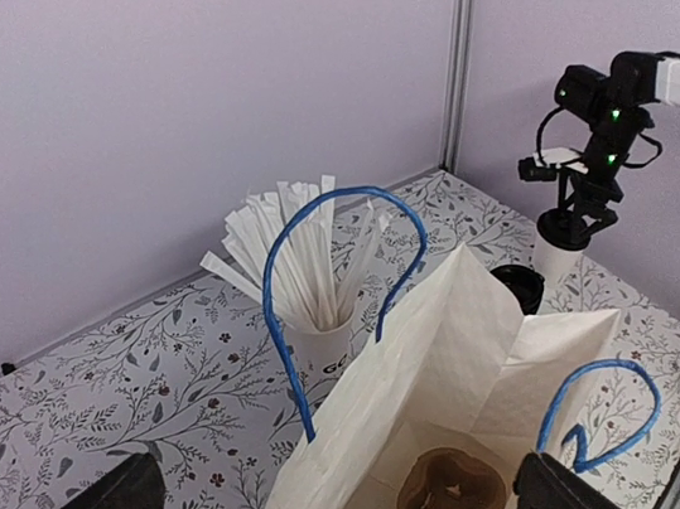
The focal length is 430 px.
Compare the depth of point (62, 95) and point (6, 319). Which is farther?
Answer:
point (6, 319)
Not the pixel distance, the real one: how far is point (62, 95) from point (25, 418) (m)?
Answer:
0.443 m
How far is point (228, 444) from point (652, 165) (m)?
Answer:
0.773 m
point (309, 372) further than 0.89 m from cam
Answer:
no
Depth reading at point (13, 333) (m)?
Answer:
0.527 m
